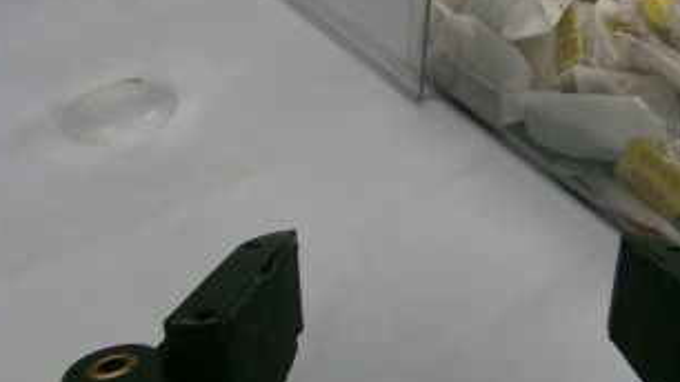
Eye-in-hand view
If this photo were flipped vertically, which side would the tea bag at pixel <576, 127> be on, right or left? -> Right
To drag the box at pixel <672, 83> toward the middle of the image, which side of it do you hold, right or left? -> Left
